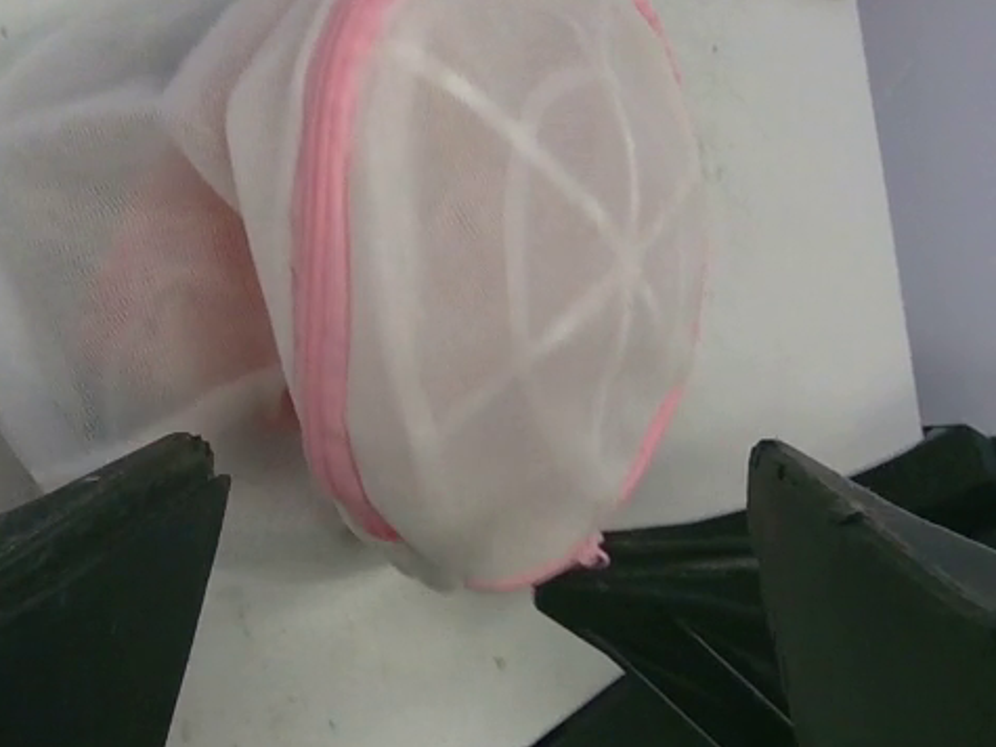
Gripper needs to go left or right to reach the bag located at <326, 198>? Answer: I'd say left.
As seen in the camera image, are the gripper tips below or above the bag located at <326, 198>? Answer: In the camera image, the gripper tips are below the bag located at <326, 198>.
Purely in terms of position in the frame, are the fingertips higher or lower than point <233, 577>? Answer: In the frame, the fingertips appear higher than point <233, 577>.
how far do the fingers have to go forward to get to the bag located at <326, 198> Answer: 36 mm from the fingertips.
